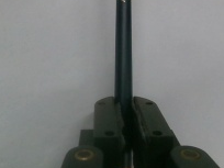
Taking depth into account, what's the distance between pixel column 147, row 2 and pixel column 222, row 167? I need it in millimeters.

approx 100 millimeters

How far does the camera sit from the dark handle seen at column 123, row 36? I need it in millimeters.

It's 91 millimeters away.

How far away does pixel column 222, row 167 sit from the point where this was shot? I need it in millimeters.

Roughly 130 millimeters from the viewpoint.

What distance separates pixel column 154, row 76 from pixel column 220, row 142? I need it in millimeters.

Estimated: 52 millimeters.

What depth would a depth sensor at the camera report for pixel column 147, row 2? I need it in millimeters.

About 135 millimeters from the camera.

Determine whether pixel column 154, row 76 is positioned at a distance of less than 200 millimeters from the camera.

Yes.

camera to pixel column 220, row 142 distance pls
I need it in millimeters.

I'd estimate 132 millimeters.

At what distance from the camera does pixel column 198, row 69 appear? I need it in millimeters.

Roughly 136 millimeters.

